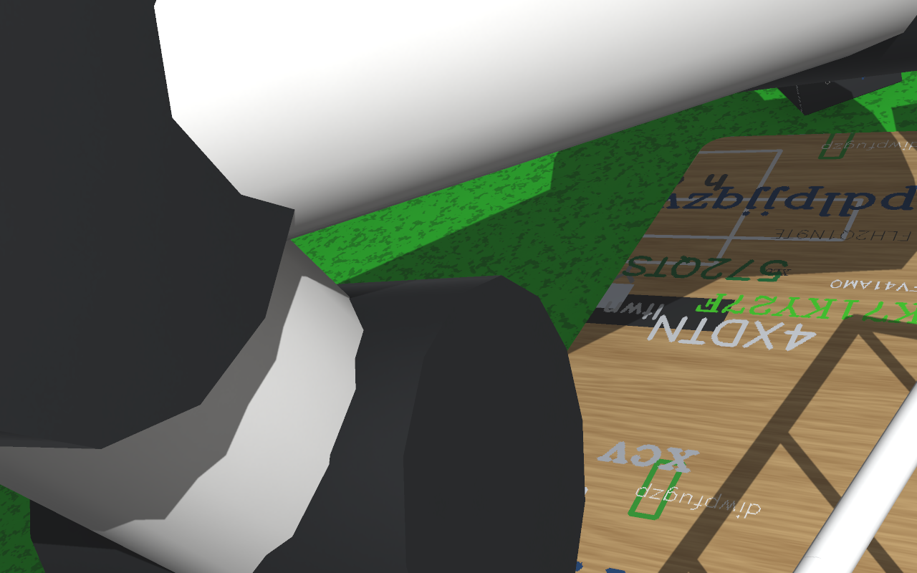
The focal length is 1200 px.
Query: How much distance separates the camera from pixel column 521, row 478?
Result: About 0.306 meters.
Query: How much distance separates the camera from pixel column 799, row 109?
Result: About 0.731 meters.
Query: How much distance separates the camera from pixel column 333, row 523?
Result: About 0.263 meters.
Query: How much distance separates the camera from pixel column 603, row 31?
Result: About 0.242 meters.
